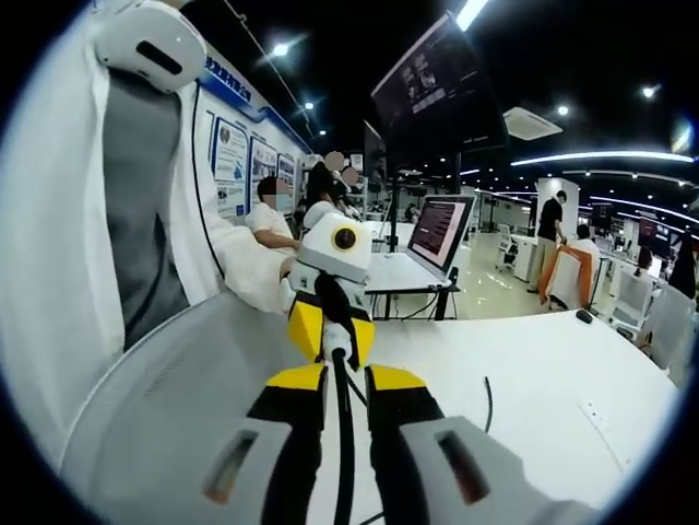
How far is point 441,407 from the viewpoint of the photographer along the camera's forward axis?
0.344m

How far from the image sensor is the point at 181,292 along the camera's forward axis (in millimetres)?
230

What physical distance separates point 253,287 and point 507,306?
284.4 cm

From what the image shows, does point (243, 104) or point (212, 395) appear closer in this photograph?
point (212, 395)

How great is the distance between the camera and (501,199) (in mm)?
4273

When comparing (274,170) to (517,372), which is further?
(274,170)

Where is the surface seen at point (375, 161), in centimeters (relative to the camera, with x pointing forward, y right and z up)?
(143.0, 16.6, 68.4)

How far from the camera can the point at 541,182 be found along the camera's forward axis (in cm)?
367.8

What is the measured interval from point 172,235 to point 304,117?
394.2 centimetres

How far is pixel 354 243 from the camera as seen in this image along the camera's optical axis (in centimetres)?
24.5

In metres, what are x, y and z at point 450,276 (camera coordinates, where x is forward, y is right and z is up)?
(0.705, 0.328, -0.041)

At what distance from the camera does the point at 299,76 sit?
2127mm

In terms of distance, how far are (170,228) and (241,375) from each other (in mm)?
213

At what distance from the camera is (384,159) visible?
1.540 meters

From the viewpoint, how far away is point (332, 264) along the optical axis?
24.2cm

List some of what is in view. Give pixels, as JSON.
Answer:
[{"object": "gland", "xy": [336, 341]}, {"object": "cable", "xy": [342, 427]}]

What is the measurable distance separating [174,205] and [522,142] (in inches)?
190.91

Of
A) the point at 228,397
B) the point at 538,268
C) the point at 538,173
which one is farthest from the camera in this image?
the point at 538,173
